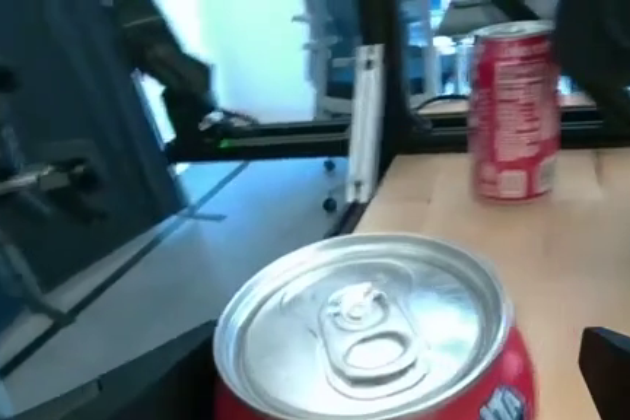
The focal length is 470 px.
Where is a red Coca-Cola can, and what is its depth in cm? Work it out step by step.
Position in the image: (514, 139)
Edges: (468, 110), (559, 110)
Span in the image = 559 - 468 = 91 px
Actual span ~ 6.3 cm
Depth = focal length * actual span / span in the image = 470 * 6.3 / 91 = 32.5 cm
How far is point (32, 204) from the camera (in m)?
0.44
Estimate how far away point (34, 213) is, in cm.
44.4
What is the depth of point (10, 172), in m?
0.43
